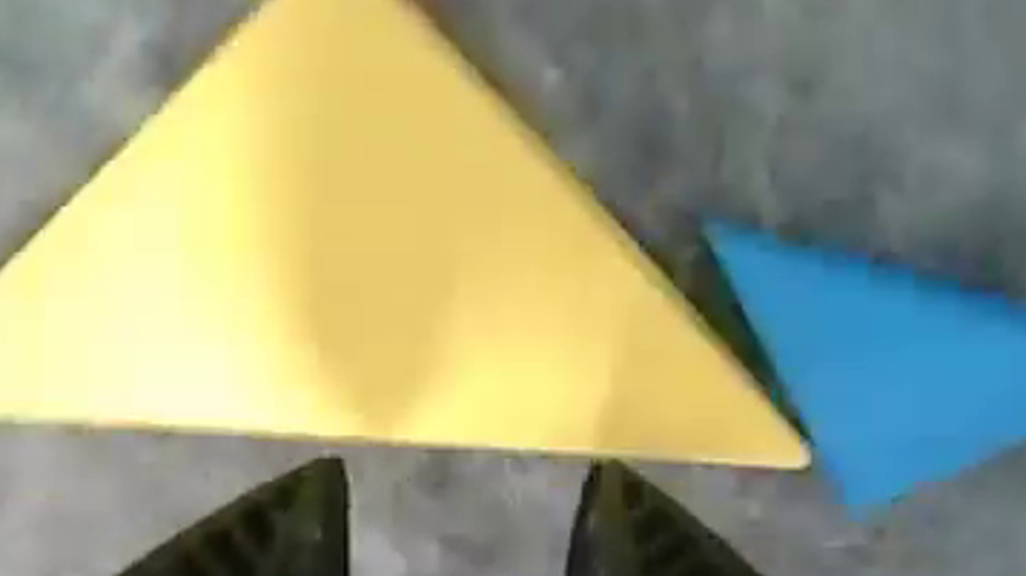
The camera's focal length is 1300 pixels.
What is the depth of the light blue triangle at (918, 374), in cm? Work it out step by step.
Actual size: about 2.4 cm
Opposite edges: (887, 502), (942, 282)
Size in the image = sqrt((942 - 887)^2 + (502 - 282)^2) = 227 px
Depth = focal length * actual size / size in the image = 1300 * 2.4 / 227 = 13.7 cm
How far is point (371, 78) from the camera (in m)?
0.121
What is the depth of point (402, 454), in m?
0.144
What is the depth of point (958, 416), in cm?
13.0
